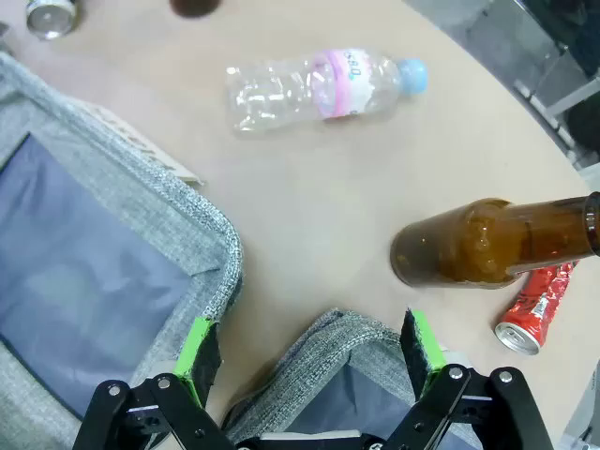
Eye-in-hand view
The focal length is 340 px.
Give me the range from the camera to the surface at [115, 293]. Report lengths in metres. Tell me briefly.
The estimated depth of the surface at [115, 293] from the camera is 0.234 m.

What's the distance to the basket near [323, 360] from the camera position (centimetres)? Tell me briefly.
The basket near [323, 360] lies at roughly 17.7 cm from the camera.

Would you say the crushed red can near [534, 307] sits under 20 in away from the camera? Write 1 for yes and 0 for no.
1

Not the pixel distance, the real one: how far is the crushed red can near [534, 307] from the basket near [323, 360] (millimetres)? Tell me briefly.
distance from the crushed red can near [534, 307] to the basket near [323, 360] is roughly 207 mm

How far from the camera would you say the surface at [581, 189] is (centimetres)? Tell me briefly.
Looking through the camera, the surface at [581, 189] is about 33.1 cm away.

